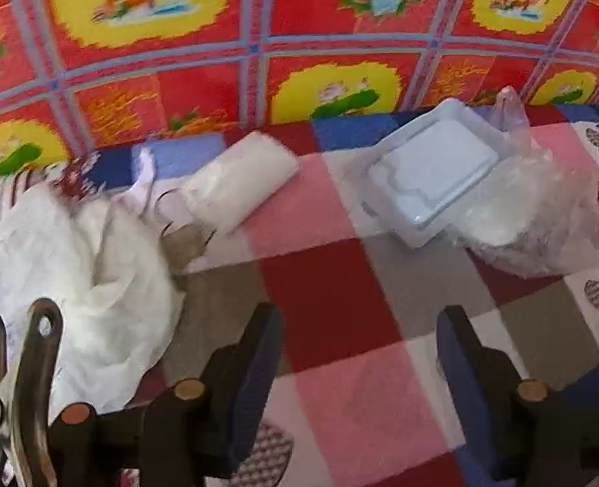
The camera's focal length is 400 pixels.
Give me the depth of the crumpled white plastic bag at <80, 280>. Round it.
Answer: ~20 cm
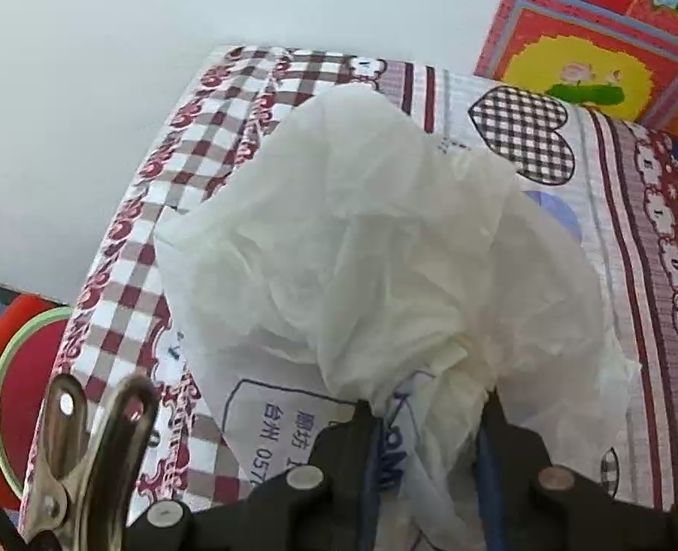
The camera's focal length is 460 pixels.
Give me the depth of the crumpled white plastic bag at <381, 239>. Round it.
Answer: ~12 cm
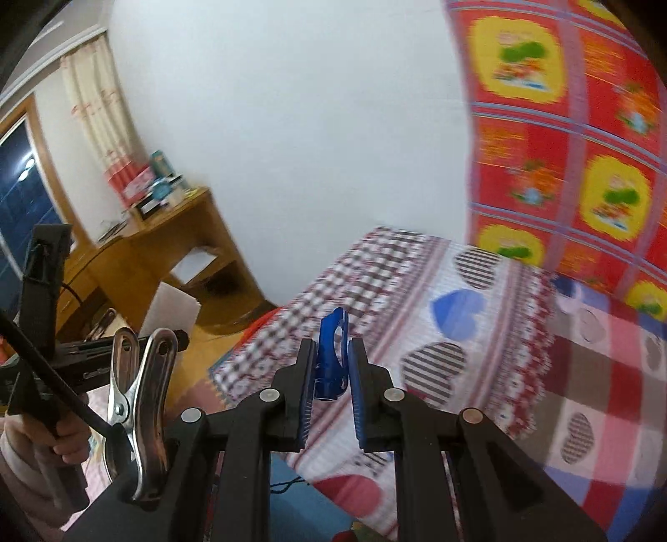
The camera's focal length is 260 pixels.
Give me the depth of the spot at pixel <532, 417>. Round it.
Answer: ~17 cm
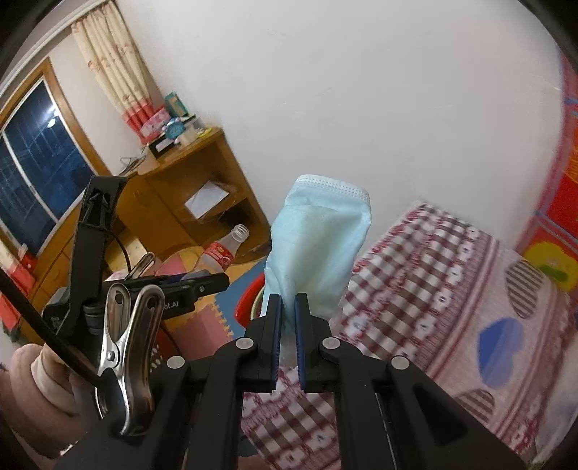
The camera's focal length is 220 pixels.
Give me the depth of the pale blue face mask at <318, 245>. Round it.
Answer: ~12 cm
